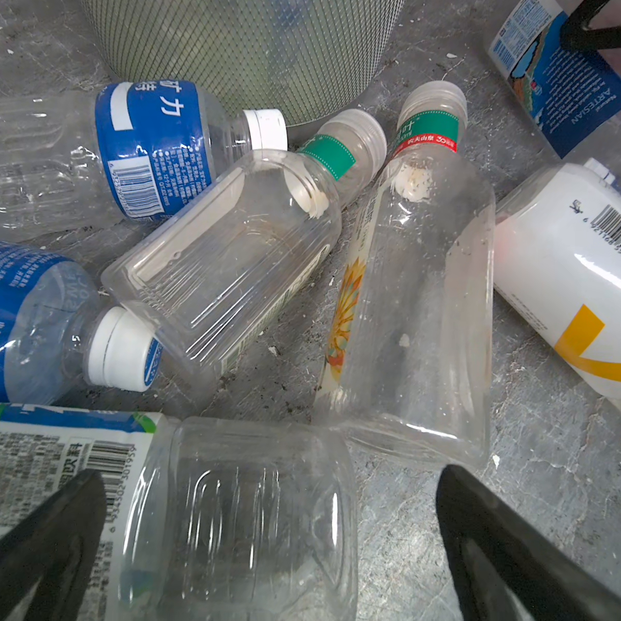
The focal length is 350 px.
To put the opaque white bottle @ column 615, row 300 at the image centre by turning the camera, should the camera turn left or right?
right
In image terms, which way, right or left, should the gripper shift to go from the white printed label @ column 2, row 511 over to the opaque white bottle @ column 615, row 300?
right
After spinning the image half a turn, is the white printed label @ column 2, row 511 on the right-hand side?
yes
